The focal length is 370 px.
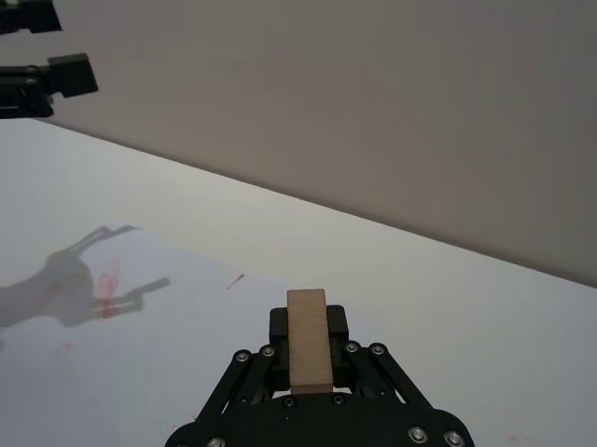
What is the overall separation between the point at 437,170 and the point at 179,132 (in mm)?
316

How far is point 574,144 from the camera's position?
31.3 cm

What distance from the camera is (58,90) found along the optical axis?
20.4cm

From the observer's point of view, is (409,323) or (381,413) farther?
(409,323)

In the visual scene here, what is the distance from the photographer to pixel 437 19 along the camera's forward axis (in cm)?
28.7

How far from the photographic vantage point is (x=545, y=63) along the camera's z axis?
28.3 cm

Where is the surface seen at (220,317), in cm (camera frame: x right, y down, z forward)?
(-6.4, 7.5, 29.3)

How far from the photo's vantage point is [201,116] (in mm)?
442

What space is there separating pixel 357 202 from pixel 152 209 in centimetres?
22.6

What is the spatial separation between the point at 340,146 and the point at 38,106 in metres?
0.276

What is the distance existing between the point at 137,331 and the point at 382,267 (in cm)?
21.4

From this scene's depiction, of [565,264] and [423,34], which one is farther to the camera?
[565,264]

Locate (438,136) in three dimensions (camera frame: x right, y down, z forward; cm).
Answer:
(13.4, -8.4, 35.3)

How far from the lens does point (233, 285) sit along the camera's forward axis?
313mm

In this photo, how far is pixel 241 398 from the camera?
0.386 feet

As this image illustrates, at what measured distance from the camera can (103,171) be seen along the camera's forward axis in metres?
0.420

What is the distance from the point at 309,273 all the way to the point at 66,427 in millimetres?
204

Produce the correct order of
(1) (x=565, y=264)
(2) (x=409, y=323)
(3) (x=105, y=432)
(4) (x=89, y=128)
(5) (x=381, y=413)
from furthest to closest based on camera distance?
(4) (x=89, y=128) → (1) (x=565, y=264) → (2) (x=409, y=323) → (3) (x=105, y=432) → (5) (x=381, y=413)

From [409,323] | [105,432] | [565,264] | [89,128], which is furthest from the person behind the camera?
[89,128]

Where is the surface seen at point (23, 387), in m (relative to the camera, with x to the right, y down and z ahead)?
(-0.193, 0.115, 0.253)

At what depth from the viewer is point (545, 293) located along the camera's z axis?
1.064 ft

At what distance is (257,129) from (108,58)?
20.4cm
